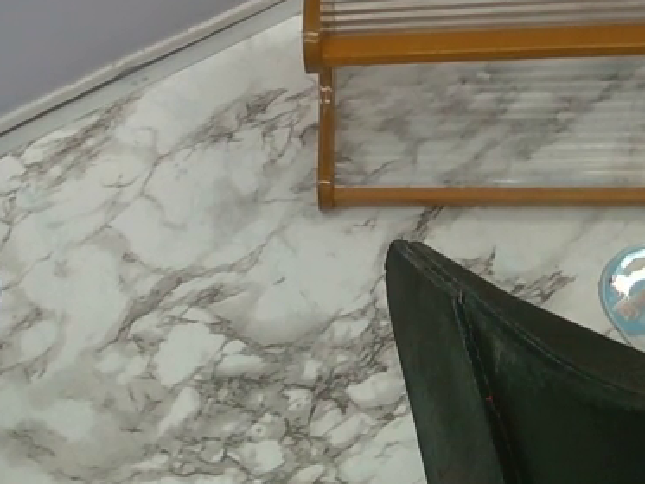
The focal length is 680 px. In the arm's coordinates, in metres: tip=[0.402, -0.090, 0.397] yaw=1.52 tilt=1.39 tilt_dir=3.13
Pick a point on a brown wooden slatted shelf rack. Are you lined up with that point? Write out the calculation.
Brown wooden slatted shelf rack: at (471, 33)
Spot straight below the gripper: (316, 459)
Gap right in the image ≈ 0.124 m
Gap up in the image ≈ 0.221 m
Image right, in the arm's axes = (cos(yaw), sin(yaw)) = (cos(1.52), sin(1.52)) = (0.051, 0.999)
Image up, in the arm's axes = (-sin(yaw), cos(yaw)) = (-0.999, 0.051)
Move = gap right × image right + gap up × image up = 0.124 × (0.051, 0.999) + 0.221 × (-0.999, 0.051) = (-0.214, 0.135) m
Target = tip + move = (0.402, -0.090) + (-0.214, 0.135) = (0.188, 0.045) m
Length of the move = √((-0.214)² + 0.135²) = 0.253 m
Lined up (within 0.02 m)? 0.253 ≥ 0.02, so no
